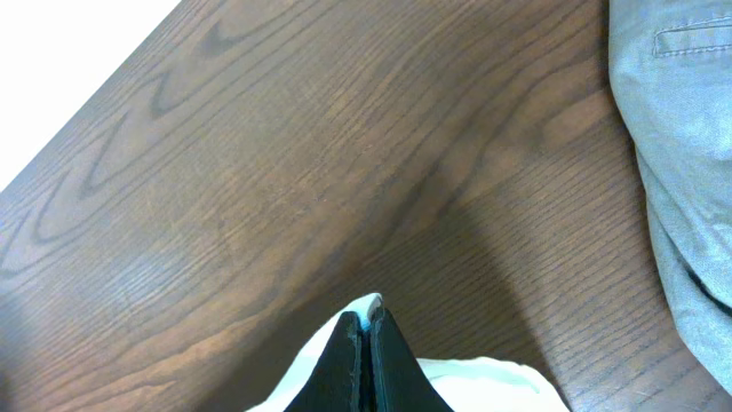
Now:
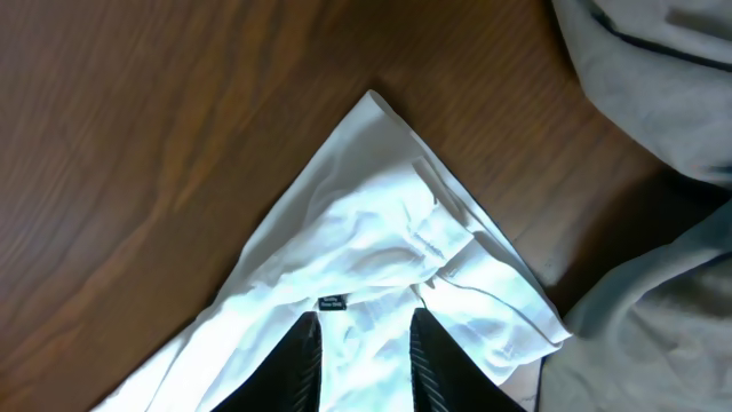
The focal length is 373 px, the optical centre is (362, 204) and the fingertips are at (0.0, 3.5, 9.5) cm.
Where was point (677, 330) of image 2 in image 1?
out of view
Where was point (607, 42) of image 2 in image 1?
[703, 303]
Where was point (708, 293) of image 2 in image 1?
out of view
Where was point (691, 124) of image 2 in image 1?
out of view
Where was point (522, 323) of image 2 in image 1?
out of view
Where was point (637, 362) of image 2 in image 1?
out of view
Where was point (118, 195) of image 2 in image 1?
[243, 284]
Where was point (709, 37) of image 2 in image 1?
out of view
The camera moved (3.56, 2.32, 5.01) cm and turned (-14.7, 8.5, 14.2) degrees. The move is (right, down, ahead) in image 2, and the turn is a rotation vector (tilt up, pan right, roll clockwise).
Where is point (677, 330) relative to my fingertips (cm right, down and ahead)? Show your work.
Same point in image 1: out of view, so can't triangulate
Depth by eye ≈ 15.3 cm
Right of the camera ≈ 13.1 cm
Down from the camera ≈ 5.2 cm
Offset = (right, down, depth) - fingertips = (13.1, 5.2, 15.3) - (0.0, 3.5, 9.5) = (13.1, 1.7, 5.8) cm
If I closed now, would that point be between the fingertips? no
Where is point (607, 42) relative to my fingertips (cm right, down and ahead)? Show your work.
Same point in image 1: (703, 303)
Lens distortion: small
Without the rotation = (703, 303) rotated by (14.7, -8.5, -14.2) degrees = (612, 131)
Parallax in y = 131 - 42 = 89 px
Pixels from centre = 131 - 204 = -73 px
Depth = (focal length × move down - pixels from centre × move ahead) / parallax = (373 × 2.32 - (-73) × 5.01) / 89 = (865.36 - (-365.73)) / 89 = 1231.09 / 89 = 13.8 cm
Right of the camera ≈ 9.2 cm
Down from the camera ≈ -6.1 cm
Offset = (right, down, depth) - fingertips = (9.2, -6.1, 13.8) - (0.0, 3.5, 9.5) = (9.2, -9.6, 4.3) cm
If I closed now, would that point be between the fingertips? no
